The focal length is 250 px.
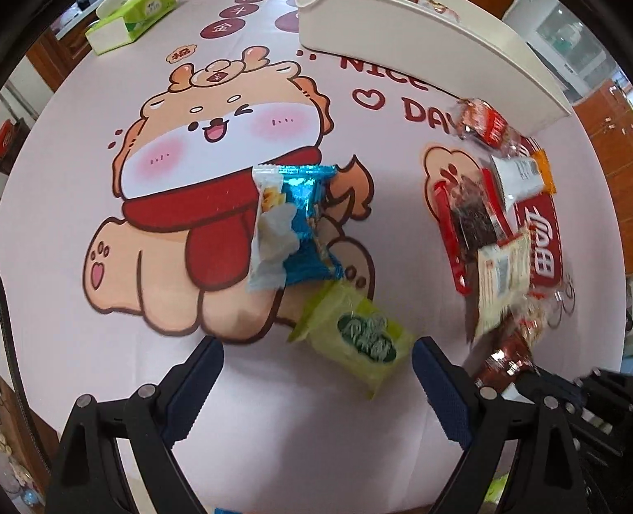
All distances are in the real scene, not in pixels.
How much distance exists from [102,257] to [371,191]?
0.637ft

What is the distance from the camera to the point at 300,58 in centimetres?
18.8

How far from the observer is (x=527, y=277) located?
0.14 meters

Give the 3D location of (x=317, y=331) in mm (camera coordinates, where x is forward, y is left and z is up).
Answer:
(125, -1, -38)

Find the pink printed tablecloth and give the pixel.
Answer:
[91,353]

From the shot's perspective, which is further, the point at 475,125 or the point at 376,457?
the point at 475,125

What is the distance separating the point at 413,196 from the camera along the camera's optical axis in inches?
6.52

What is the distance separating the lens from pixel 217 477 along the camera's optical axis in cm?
11.0

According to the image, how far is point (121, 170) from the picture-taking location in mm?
146

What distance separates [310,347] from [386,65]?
0.849ft

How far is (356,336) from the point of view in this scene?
0.13 meters

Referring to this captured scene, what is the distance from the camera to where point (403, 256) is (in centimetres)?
15.5

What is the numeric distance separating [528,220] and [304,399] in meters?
0.25

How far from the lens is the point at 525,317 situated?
127 millimetres

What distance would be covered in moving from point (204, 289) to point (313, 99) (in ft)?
0.54

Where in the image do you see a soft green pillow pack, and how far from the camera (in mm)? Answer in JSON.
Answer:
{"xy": [354, 335], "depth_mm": 125}

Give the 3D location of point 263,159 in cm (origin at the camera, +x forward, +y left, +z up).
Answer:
(15.9, 3.5, 6.6)

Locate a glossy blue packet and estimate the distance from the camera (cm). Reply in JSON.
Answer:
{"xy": [294, 227], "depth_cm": 12.4}
